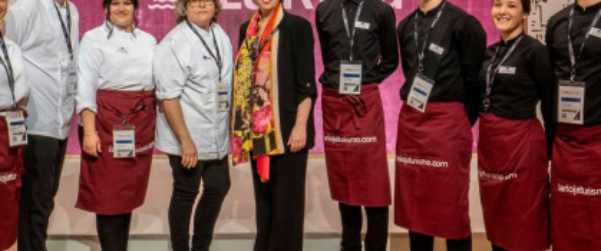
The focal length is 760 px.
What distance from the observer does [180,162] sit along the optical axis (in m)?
3.64

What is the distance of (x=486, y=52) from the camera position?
3.21 metres

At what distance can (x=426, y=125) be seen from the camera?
3281 millimetres

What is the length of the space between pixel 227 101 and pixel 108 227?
0.82 metres

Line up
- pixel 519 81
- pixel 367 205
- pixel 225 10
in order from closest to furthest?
pixel 519 81 → pixel 367 205 → pixel 225 10

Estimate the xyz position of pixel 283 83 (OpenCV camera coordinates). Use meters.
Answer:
(-0.08, -0.19, 3.44)

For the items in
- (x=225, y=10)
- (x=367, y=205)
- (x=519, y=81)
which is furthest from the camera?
(x=225, y=10)

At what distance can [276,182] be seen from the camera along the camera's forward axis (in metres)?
3.50

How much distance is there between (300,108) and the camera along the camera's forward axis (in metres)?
3.48

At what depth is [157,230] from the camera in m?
4.02

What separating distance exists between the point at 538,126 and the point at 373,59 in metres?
0.82

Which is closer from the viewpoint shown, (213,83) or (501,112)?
(501,112)

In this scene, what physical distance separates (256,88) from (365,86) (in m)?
0.50

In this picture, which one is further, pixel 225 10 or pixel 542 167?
pixel 225 10

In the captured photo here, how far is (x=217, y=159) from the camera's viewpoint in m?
3.66

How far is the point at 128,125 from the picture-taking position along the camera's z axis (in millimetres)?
3419

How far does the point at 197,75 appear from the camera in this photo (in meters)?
3.56

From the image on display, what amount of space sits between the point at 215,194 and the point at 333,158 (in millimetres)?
604

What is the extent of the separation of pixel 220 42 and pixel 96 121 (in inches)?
27.4

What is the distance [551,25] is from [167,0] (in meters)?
3.11

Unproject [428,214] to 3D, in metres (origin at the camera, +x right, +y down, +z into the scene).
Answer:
(0.55, 0.38, 3.34)

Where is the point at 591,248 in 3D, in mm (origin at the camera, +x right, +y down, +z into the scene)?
(1054, 447, 2830)

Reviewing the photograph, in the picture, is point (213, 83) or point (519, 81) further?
point (213, 83)
